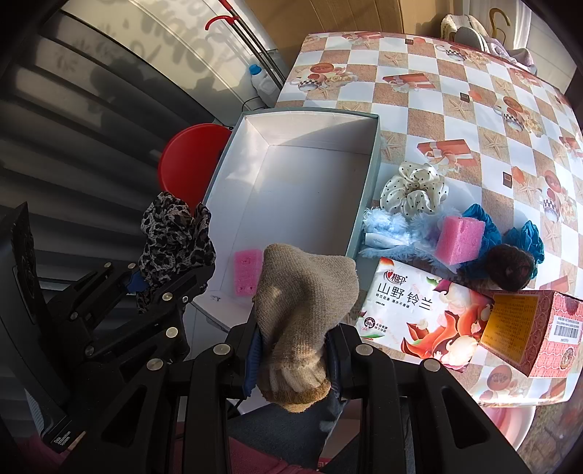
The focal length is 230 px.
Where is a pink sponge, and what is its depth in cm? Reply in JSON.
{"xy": [247, 272], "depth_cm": 33.1}
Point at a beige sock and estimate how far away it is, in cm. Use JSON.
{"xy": [302, 306], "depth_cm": 8.7}
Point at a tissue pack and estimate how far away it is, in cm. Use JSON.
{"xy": [418, 309], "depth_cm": 20.3}
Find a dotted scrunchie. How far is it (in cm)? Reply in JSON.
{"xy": [413, 191], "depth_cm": 26.5}
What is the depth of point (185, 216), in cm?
13.1
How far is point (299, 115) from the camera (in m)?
0.270
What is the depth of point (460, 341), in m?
0.178
